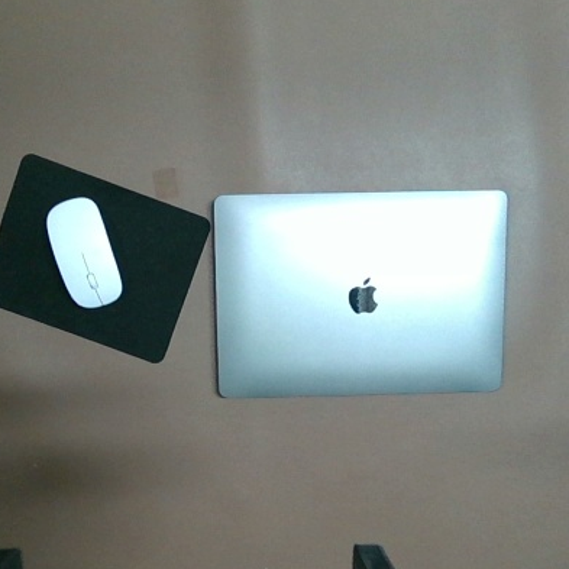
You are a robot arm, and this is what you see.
**Question:** Does the white mouse at pixel 78,238 surpass 0.029 metres in width?
Options: Yes | No
**Answer:** Yes

**Question:** Tell me the width of the silver laptop at pixel 352,293 in the real world.
Options: 0.210 metres | 0.324 metres
**Answer:** 0.210 metres

**Question:** Measure longest side of the silver laptop at pixel 352,293.
Options: 0.301 metres | 0.591 metres
**Answer:** 0.301 metres

**Question:** Let me know the length of the white mouse at pixel 78,238.
Options: 0.056 metres | 0.112 metres
**Answer:** 0.112 metres

